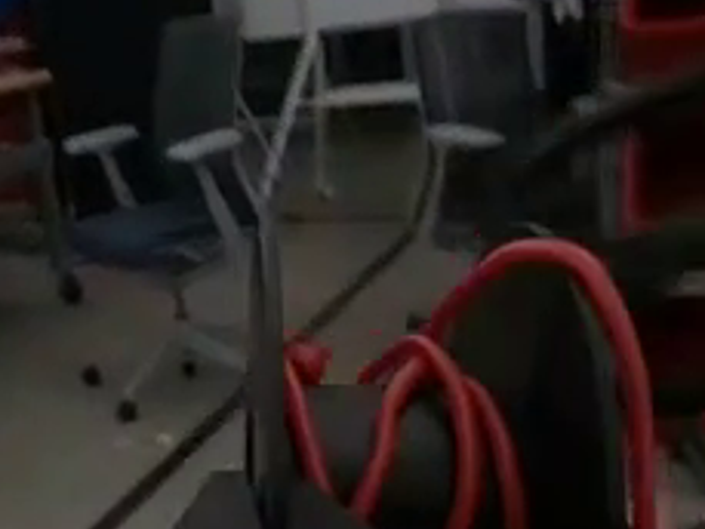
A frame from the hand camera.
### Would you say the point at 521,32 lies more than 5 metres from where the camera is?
no

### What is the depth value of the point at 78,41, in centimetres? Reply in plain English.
The distance between the lens and the point at 78,41 is 379.5 centimetres.

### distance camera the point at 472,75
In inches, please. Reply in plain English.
The distance between the lens and the point at 472,75 is 143.6 inches.

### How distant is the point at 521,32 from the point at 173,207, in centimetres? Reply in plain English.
The estimated distance from the point at 521,32 to the point at 173,207 is 142.1 centimetres.

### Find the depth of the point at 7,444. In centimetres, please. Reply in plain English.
Relative to the camera, the point at 7,444 sits at a depth of 282.8 centimetres.

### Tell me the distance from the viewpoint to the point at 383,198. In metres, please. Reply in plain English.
From the viewpoint of this photo, the point at 383,198 is 4.880 metres away.

